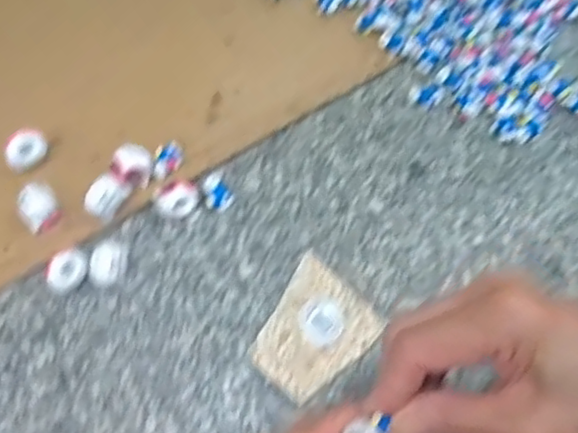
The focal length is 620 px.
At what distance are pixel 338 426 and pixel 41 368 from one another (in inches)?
6.86

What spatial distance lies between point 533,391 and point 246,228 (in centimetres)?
19.9

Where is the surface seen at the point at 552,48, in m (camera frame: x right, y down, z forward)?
(0.194, -0.124, 0.486)

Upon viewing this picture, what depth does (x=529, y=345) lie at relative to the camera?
9.75 inches

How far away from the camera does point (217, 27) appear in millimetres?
460

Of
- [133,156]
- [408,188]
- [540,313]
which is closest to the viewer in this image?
[540,313]

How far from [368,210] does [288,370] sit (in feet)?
0.39

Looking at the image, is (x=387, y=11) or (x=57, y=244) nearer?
(x=57, y=244)

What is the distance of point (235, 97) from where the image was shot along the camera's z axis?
17.13 inches

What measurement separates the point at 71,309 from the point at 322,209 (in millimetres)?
169

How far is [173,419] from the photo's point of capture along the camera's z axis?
341 millimetres

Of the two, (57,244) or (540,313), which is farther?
(57,244)

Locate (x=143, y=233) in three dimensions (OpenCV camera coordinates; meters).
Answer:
(-0.091, 0.011, 0.383)

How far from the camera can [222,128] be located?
0.42 metres

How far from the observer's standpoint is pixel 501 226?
0.42m

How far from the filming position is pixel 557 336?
0.25m

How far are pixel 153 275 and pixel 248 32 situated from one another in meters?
0.20

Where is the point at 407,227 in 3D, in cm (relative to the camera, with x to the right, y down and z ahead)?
(7.5, 0.7, 40.9)

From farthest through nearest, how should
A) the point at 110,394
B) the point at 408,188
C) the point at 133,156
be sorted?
the point at 408,188, the point at 133,156, the point at 110,394

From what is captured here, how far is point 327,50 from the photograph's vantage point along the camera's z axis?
45.6cm

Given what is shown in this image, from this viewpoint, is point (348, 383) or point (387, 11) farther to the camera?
point (387, 11)

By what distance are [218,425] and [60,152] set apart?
201 mm

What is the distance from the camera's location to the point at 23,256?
36.6 cm
